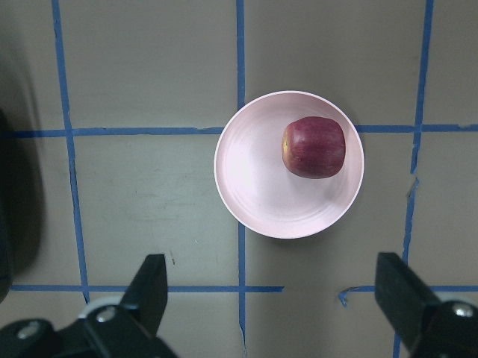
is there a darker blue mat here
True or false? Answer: false
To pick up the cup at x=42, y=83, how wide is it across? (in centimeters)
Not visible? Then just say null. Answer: null
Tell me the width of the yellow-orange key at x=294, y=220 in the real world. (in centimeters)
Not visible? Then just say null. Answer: null
Does the plate at x=254, y=194 measure wider than 10 centimeters across? True or false? Not visible? Then just say null. Answer: true
